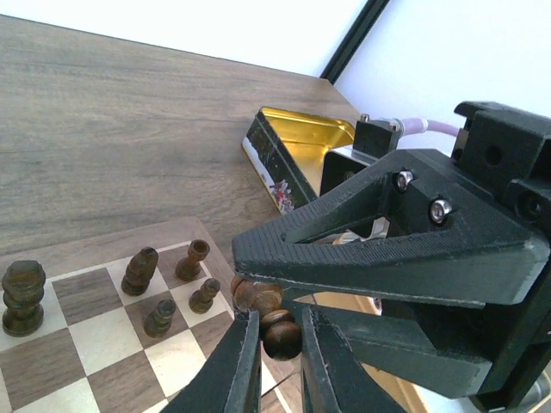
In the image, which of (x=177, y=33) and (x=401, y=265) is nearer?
(x=401, y=265)

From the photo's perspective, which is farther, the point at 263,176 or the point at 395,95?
the point at 395,95

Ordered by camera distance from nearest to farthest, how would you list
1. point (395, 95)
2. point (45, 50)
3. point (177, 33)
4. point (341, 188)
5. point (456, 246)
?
point (456, 246) → point (341, 188) → point (45, 50) → point (177, 33) → point (395, 95)

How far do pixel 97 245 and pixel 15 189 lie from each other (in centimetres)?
8.8

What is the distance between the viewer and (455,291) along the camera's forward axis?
0.09 metres

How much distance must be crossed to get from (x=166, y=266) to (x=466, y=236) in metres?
0.20

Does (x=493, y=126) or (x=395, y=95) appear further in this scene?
(x=395, y=95)

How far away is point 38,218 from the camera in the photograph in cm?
24.3

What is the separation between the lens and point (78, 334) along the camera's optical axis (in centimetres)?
18.5

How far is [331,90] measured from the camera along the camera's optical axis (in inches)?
29.22

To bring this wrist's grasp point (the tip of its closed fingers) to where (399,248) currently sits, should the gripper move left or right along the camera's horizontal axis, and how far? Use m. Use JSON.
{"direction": "right", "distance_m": 0.032}

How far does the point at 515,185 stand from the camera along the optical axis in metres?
0.09

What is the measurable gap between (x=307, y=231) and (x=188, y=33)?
554 millimetres

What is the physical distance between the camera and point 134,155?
12.98 inches

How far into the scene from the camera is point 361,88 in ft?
2.54

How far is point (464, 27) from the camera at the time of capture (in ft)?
2.00

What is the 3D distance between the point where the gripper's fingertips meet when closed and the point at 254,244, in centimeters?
2.6

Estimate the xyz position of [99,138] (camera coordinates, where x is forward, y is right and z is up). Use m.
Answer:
(0.323, -0.173, 0.069)

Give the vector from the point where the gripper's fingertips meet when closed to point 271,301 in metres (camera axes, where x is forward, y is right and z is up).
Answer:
(0.002, -0.003, 0.008)

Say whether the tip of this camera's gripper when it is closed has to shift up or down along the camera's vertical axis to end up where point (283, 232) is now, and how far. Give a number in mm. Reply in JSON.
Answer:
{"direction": "up", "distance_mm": 27}

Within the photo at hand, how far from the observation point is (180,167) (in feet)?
1.15

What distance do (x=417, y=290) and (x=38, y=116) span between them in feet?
1.15

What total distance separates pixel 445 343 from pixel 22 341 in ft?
0.64

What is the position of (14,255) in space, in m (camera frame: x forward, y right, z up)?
(0.195, -0.155, -0.027)

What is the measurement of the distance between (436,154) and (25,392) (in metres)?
0.21

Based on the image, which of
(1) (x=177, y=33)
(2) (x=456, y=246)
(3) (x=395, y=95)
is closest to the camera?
(2) (x=456, y=246)

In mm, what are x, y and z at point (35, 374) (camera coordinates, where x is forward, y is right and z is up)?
(165, -120, -82)
